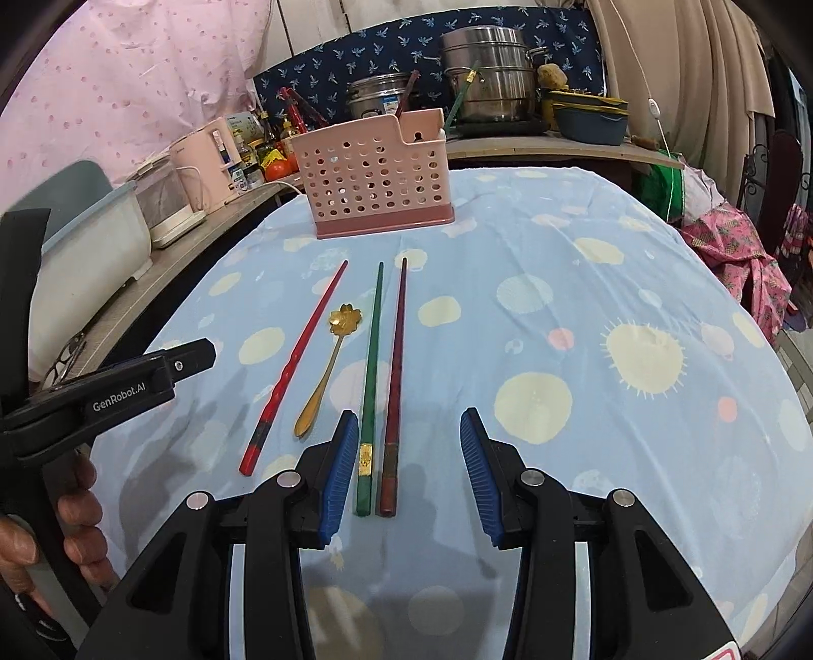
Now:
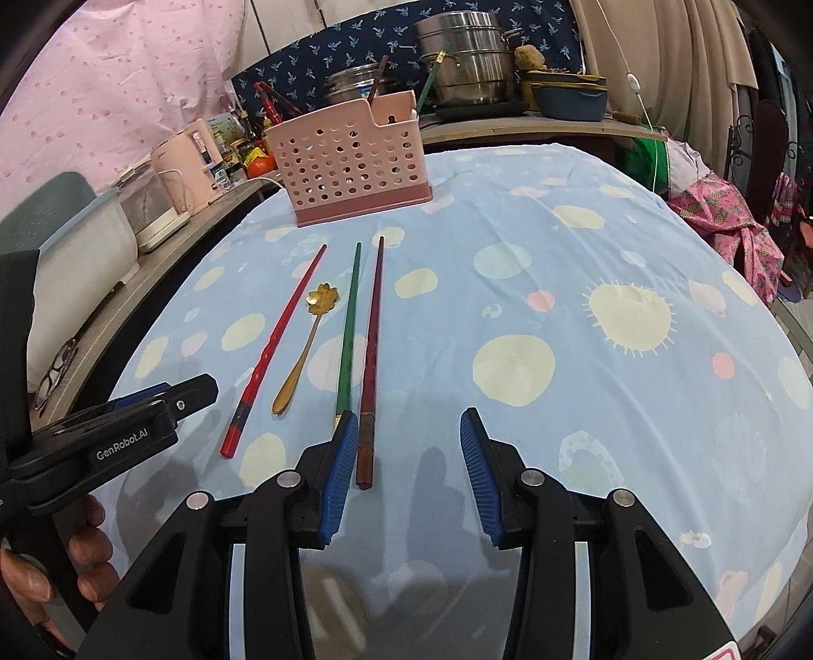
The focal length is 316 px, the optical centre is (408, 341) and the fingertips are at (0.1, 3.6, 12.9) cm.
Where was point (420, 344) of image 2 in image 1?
[443, 376]
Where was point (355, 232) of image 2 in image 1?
[377, 250]
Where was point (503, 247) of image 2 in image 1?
[525, 279]
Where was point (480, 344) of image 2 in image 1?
[502, 380]
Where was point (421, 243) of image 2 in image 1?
[444, 269]
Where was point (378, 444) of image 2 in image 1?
[401, 473]
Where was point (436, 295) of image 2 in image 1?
[459, 325]
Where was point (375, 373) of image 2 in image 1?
[399, 402]
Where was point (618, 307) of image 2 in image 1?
[633, 349]
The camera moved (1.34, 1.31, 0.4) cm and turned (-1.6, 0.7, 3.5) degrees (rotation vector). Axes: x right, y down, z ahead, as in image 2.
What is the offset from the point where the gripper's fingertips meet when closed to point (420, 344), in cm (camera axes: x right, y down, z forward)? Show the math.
Match in image 1: (443, 376)
Lens distortion: small
With the camera's turn undone = (443, 376) rotated by (1.6, -0.7, -3.5) degrees = (441, 365)
Disparity in x = 441 − 420 = 21 px
Pixels from centre = 441 − 408 = 33 px
Depth = (focal length × move right − pixels from centre × move ahead) ÷ disparity = (316 × 1.34 − 33 × 0.4) ÷ 21 = (423.44 − 13.2) ÷ 21 = 410.24 ÷ 21 = 19.5 cm
Right of the camera = (x − centre x) × depth ÷ focal length = (420 − 408) × 19.5 ÷ 316 = 0.7 cm
Down from the camera = (y − centre y) × depth ÷ focal length = (344 − 341) × 19.5 ÷ 316 = 0.2 cm
Offset = (right, down, depth) − fingertips = (0.7, 0.2, 19.5) − (0.1, 3.6, 12.9) = (0.6, -3.4, 6.6) cm
Is that point where the fingertips would close? no
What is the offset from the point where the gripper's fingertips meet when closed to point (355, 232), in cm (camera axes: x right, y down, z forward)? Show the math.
Match in image 1: (377, 250)
Lens distortion: too large to triangulate
Depth by eye ≈ 33.1 cm
Right of the camera ≈ -5.9 cm
Down from the camera ≈ -12.1 cm
Offset = (right, down, depth) − fingertips = (-5.9, -12.1, 33.1) − (0.1, 3.6, 12.9) = (-6.0, -15.7, 20.2) cm
Is that point where the fingertips would close? no
